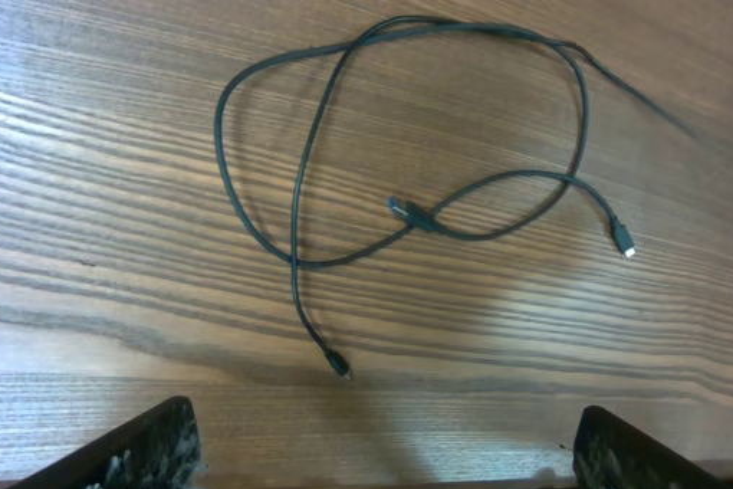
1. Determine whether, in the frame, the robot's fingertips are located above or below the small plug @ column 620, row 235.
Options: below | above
below
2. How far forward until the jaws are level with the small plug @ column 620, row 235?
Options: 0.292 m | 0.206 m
0.292 m
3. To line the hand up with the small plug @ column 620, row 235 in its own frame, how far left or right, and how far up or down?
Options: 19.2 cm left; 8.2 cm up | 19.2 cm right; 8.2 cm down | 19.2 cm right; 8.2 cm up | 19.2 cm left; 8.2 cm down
19.2 cm right; 8.2 cm down
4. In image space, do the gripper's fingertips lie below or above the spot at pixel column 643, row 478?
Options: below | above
above
